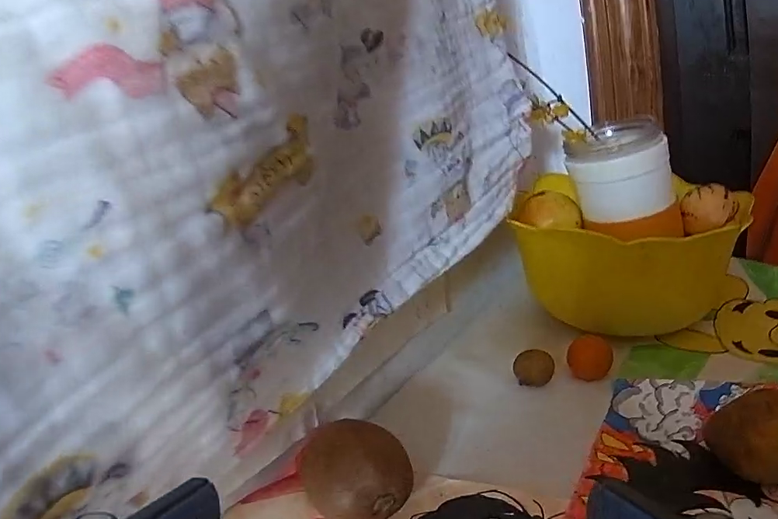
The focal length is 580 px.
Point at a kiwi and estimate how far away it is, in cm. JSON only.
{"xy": [356, 471], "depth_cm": 28.0}
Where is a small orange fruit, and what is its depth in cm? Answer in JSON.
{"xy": [589, 357], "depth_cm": 39.0}
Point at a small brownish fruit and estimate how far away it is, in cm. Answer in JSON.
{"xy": [533, 367], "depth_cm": 39.3}
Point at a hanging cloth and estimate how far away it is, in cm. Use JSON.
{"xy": [87, 115], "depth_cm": 13.8}
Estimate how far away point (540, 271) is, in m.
0.43
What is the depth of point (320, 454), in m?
0.29
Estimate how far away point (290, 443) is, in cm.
30.7
